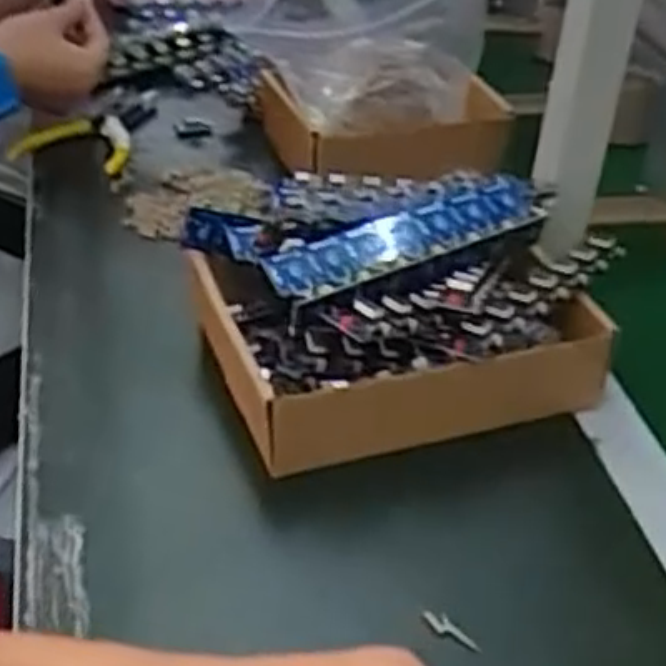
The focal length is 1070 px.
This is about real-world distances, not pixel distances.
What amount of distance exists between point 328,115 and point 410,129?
2.59 inches

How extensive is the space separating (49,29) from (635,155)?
0.504 m

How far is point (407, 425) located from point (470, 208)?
12.2 centimetres

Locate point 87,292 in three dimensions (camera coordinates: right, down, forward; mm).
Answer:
(-162, -27, 711)

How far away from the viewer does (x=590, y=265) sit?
2.030ft

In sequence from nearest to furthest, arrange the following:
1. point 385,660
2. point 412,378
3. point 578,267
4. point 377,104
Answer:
1. point 385,660
2. point 412,378
3. point 578,267
4. point 377,104

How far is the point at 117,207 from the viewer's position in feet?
2.575

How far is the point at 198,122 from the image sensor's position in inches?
35.62

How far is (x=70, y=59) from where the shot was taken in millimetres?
827

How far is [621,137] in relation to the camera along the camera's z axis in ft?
3.077

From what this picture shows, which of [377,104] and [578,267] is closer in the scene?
[578,267]

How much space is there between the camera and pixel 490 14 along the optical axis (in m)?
1.078

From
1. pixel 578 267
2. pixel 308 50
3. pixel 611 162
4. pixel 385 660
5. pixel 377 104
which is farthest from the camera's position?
pixel 611 162

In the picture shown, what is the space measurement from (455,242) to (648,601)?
8.08 inches

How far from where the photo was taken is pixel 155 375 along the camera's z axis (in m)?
0.652

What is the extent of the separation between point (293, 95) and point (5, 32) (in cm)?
22.5

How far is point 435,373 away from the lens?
1.807 feet

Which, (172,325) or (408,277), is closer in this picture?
(408,277)

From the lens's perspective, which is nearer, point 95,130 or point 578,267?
point 578,267

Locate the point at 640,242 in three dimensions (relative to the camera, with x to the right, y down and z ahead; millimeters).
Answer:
(224, -66, 780)

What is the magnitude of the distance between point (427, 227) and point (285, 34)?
26.4 centimetres

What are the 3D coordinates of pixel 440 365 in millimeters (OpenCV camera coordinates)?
(56, 17, 556)

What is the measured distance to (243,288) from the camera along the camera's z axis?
0.635 m
